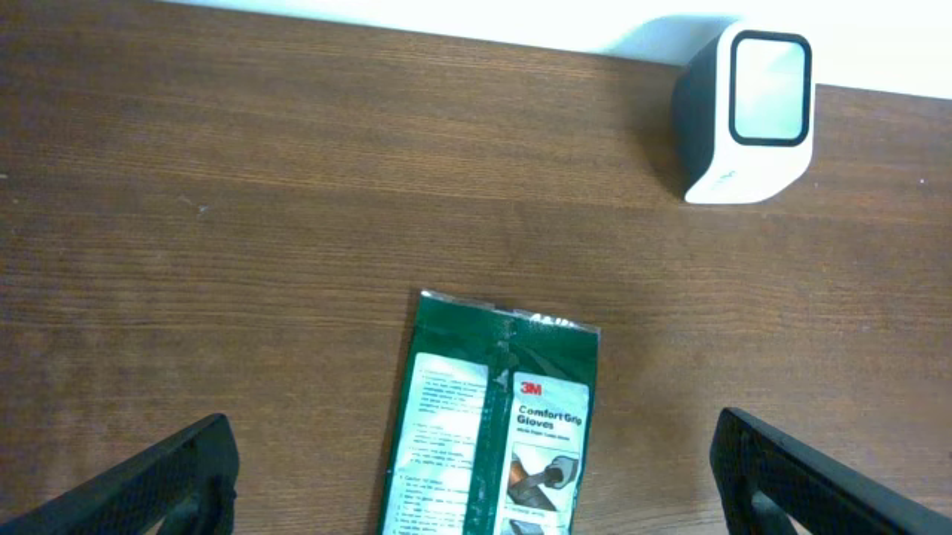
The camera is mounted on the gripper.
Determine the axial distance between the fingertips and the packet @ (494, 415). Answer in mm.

187

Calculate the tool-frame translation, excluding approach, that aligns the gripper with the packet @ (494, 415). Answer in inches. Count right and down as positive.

+0.5, +6.6

